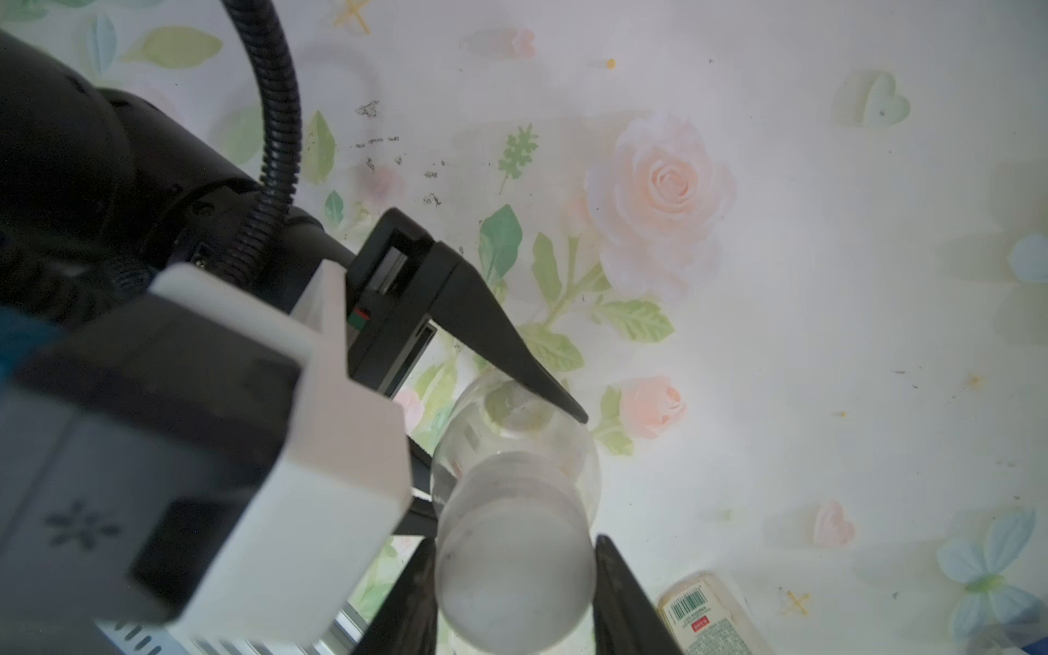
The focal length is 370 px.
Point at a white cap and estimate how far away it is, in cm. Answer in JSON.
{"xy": [514, 549], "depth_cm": 8.4}
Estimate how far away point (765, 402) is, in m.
0.28
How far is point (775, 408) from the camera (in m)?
0.28
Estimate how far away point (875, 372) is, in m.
0.28
